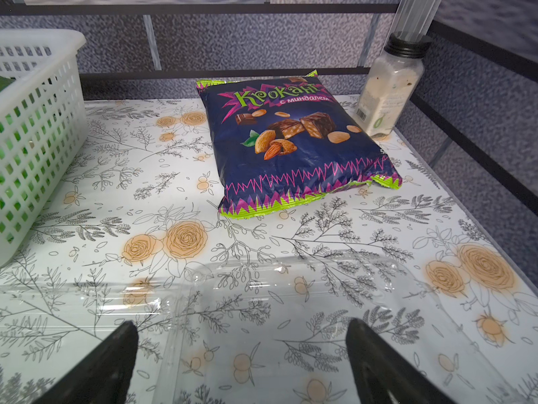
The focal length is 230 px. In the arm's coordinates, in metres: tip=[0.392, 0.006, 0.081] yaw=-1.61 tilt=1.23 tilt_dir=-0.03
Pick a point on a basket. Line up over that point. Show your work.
Basket: pixel (18, 147)
Going straight down, the gripper lands at: (240, 368)
Offset right in the picture ≈ -0.179 m
Offset up in the picture ≈ 0.125 m
Picture right, in the arm's axes = (cos(yaw), sin(yaw)) = (cos(-1.61), sin(-1.61)) = (-0.039, -0.999)
Picture up, in the arm's axes = (-sin(yaw), cos(yaw)) = (0.999, -0.039)
Move = offset right × picture right + offset up × picture up = -0.179 × (-0.039, -0.999) + 0.125 × (0.999, -0.039) = (0.132, 0.174) m
Target = tip + move = (0.392, 0.006) + (0.132, 0.174) = (0.524, 0.180) m
Length of the move = √(0.132² + 0.174²) = 0.218 m
Lined up to begin with (within 0.02 m)? 0.218 ≥ 0.02, so no
